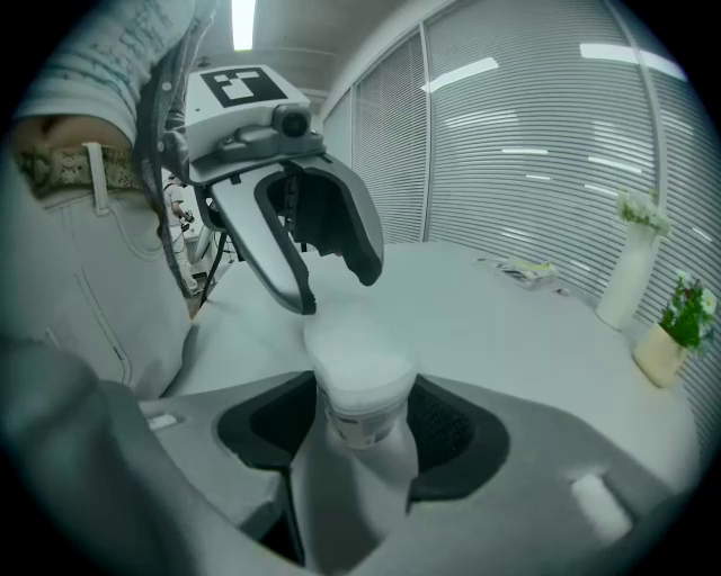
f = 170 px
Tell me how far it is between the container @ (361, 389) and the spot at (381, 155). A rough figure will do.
171 centimeters

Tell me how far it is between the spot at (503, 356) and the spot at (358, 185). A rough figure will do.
23 centimeters

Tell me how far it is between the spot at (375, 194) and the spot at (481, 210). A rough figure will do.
102 centimeters

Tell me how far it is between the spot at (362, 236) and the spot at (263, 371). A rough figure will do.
16 centimeters

